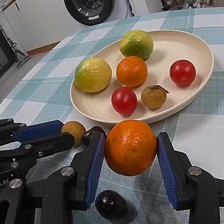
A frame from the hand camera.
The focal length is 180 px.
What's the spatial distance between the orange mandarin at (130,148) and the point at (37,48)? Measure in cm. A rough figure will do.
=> 236 cm.
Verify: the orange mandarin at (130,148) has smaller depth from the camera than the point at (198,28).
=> Yes.
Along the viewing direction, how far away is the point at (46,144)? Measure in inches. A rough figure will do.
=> 6 in.
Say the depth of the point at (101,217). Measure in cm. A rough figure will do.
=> 14 cm.
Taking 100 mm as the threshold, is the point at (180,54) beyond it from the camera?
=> Yes.
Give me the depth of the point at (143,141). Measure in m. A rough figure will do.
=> 0.11 m.
